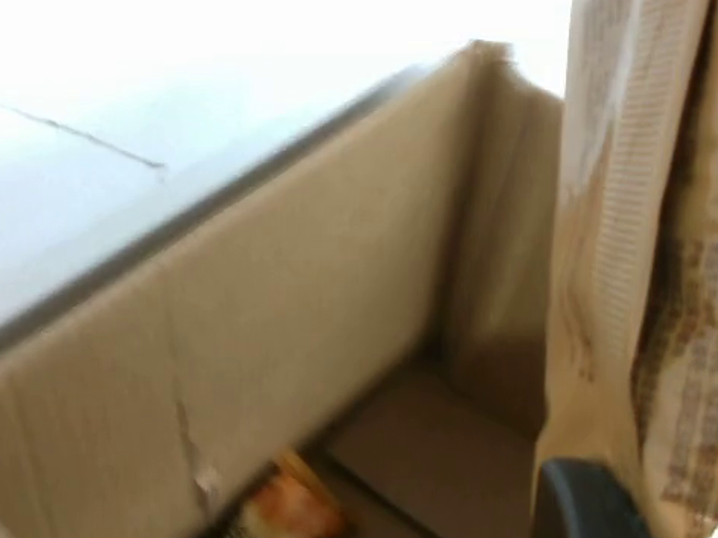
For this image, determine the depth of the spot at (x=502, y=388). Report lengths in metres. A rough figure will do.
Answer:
0.49m
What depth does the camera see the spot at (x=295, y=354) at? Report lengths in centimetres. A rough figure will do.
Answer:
40cm
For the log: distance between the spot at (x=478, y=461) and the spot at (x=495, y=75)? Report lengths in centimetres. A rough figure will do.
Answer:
20cm
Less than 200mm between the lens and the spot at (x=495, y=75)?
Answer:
no
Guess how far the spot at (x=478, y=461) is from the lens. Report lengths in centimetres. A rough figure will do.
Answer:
48cm
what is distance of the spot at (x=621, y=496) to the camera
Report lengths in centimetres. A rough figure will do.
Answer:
10cm
